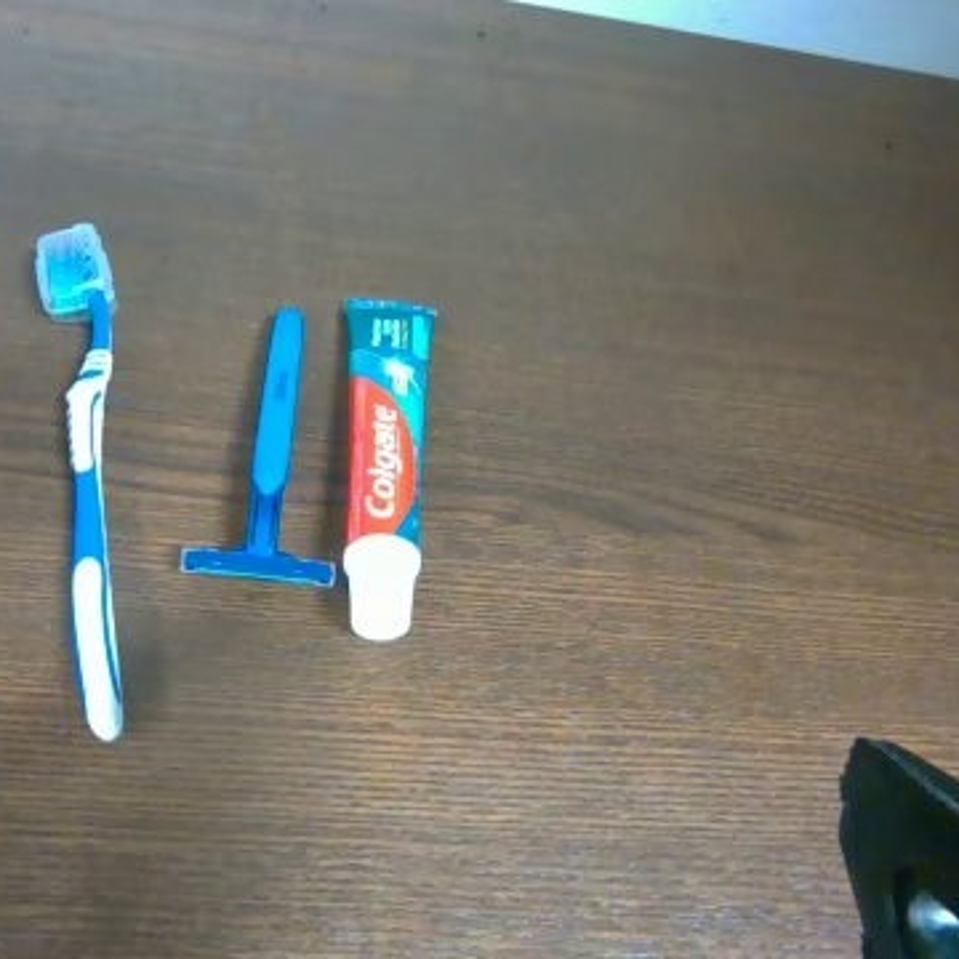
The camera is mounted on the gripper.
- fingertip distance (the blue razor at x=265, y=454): 7.2 in
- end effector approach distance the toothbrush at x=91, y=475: 6.4 in
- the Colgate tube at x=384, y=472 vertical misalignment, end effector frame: down 1.5 in
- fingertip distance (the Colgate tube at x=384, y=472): 6.8 in
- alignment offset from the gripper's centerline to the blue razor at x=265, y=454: left 1.5 in / down 1.3 in
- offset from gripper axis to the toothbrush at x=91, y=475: left 3.5 in / down 1.4 in
